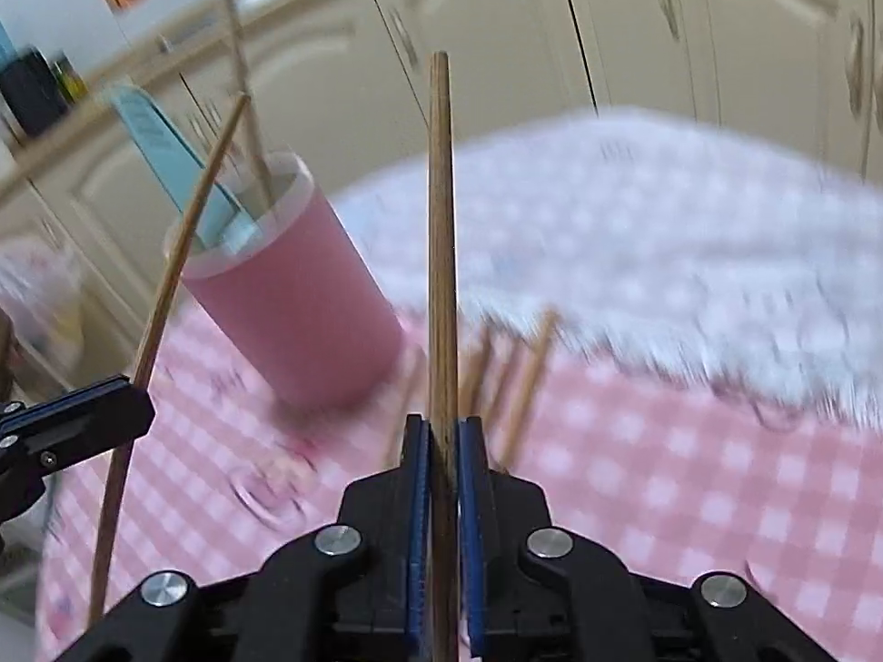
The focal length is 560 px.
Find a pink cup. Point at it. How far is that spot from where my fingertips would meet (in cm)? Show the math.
Where the fingertips would meet: pixel (449, 448), depth ≈ 12.9 cm
Pink cup: pixel (301, 305), depth ≈ 24.7 cm
Ahead = object depth - fingertip depth = 24.7 - 12.9 = 11.8 cm
Right of the fingertips ≈ -6.6 cm
Down from the fingertips ≈ -3.1 cm
Distance = sqrt(ahead^2 + right^2 + down^2) = sqrt(11.8^2 + (-6.6)^2 + (-3.1)^2) = 13.9 cm
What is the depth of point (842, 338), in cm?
20.9
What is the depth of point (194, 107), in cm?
104.8
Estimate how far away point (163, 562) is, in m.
0.248
